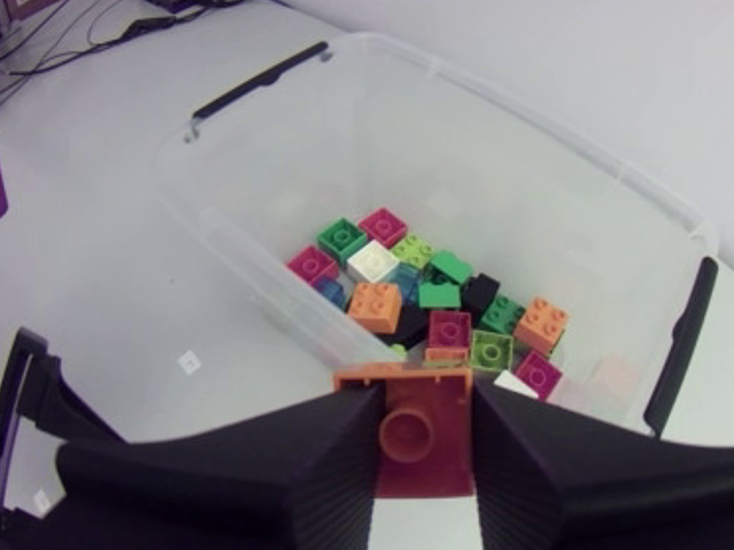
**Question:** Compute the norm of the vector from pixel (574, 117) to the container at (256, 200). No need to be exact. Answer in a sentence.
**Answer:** The real-world distance between pixel (574, 117) and the container at (256, 200) is approximately 38 centimetres.

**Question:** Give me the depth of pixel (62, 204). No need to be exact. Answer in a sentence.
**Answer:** Along the camera's viewing axis, pixel (62, 204) is 45 centimetres out.

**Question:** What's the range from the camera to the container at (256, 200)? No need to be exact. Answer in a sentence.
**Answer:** Along the camera's viewing axis, the container at (256, 200) is 31 centimetres out.

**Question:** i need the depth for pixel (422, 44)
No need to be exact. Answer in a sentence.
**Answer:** The camera sees pixel (422, 44) at a depth of 57 centimetres.

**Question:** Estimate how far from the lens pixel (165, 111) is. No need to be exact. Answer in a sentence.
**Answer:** Relative to the camera, pixel (165, 111) sits at a depth of 54 centimetres.

